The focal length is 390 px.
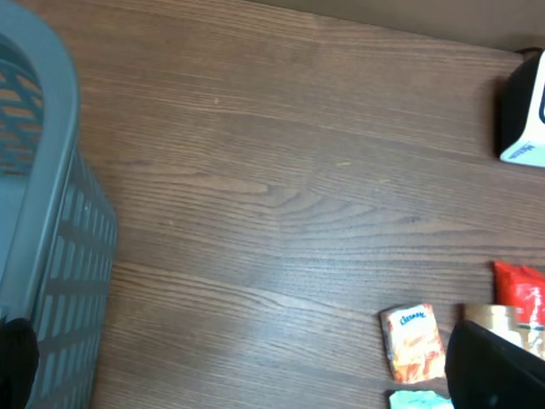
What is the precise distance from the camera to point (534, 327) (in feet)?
1.46

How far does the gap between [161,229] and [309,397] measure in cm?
24.9

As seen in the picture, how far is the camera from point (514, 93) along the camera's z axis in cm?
50.1

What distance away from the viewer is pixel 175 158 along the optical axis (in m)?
0.47

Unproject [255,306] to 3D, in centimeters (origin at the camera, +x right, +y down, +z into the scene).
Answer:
(-2.0, 11.5, 44.2)

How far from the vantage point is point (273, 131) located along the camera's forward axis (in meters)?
0.49

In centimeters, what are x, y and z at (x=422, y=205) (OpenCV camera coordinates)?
(18.1, 0.1, 49.4)

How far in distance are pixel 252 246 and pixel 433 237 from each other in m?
0.22

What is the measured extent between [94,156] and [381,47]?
40.4cm

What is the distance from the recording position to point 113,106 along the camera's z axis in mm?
478

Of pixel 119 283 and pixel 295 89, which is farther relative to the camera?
pixel 295 89

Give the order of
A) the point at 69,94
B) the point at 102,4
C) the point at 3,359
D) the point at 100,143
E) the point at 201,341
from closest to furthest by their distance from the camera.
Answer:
the point at 3,359
the point at 69,94
the point at 201,341
the point at 100,143
the point at 102,4

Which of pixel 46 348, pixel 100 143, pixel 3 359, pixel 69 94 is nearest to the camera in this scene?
pixel 3 359

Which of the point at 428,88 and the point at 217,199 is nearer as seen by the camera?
the point at 217,199

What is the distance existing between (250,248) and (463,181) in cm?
27.9

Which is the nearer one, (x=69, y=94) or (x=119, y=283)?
(x=69, y=94)

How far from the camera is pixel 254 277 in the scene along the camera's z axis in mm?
449

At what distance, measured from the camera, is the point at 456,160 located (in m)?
0.51

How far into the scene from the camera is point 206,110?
49.1 centimetres

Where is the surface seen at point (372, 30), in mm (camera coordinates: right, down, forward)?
(135, -238, 546)

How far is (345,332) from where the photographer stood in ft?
1.47

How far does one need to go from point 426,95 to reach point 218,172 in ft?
0.96

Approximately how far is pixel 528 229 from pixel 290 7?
16.41 inches
